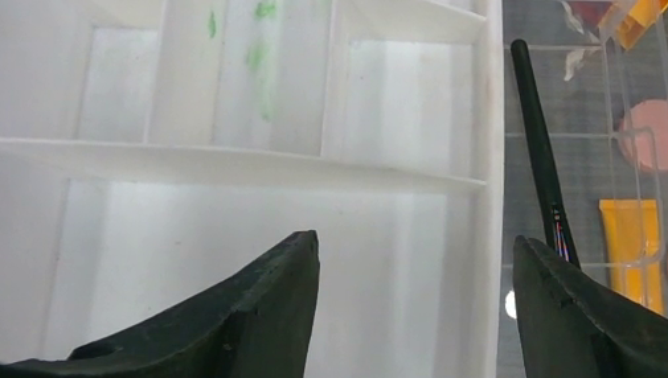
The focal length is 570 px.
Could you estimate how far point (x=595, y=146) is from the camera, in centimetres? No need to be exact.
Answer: 41 centimetres
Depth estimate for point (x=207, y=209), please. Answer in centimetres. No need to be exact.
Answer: 22 centimetres
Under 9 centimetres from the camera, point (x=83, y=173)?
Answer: no
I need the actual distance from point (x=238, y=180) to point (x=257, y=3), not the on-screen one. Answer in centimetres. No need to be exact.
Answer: 7 centimetres
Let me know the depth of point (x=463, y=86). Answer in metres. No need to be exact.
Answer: 0.22 metres
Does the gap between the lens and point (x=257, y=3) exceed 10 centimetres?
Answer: yes
